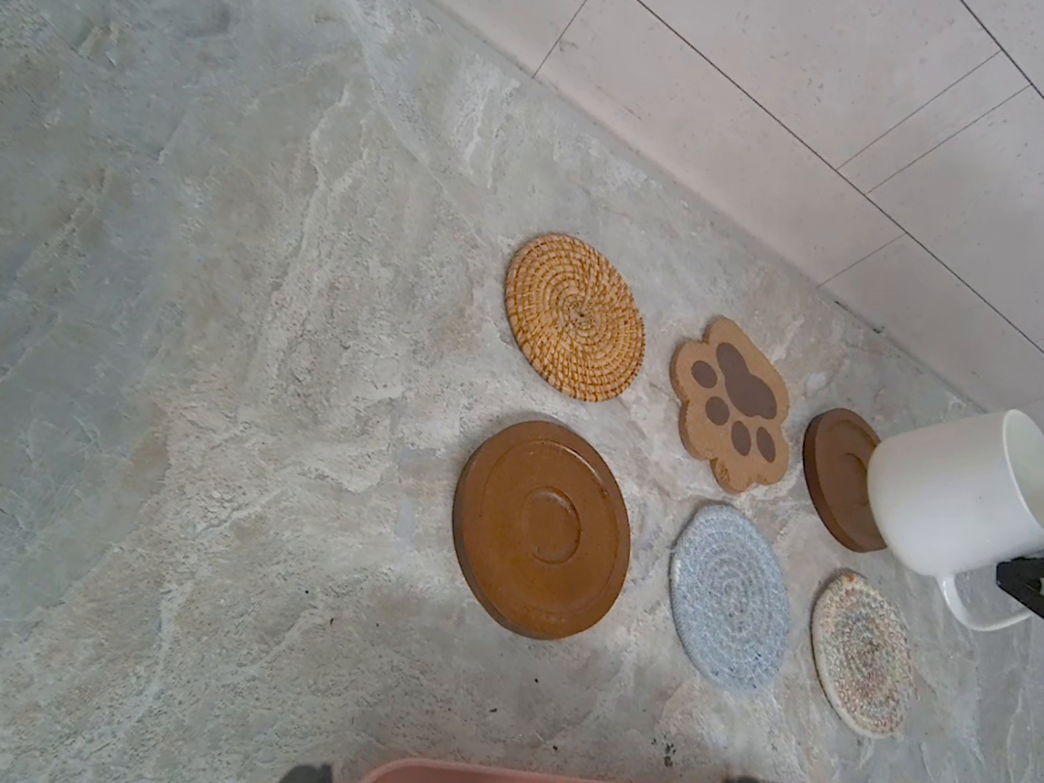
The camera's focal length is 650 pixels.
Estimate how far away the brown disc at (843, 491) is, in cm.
50.1
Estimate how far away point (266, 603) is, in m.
0.278
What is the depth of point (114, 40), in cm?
31.1
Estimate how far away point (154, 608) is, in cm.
25.6
